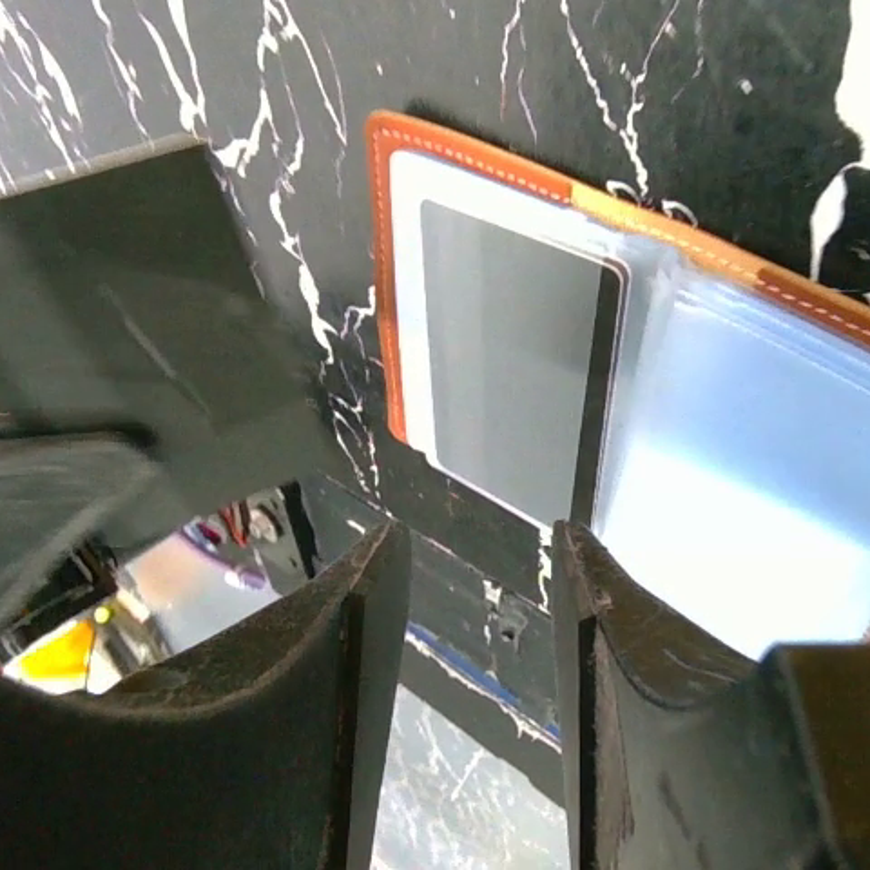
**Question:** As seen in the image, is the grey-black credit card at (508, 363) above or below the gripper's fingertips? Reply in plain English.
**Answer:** In the image, the grey-black credit card at (508, 363) is above the gripper's fingertips.

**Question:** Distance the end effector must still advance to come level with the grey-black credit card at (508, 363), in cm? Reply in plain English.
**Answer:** The forward distance from the fingertips along the approach axis to the grey-black credit card at (508, 363) is 5.4cm.

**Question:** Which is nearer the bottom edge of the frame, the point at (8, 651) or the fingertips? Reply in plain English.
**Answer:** The point at (8, 651) is closer to the bottom edge than the fingertips.

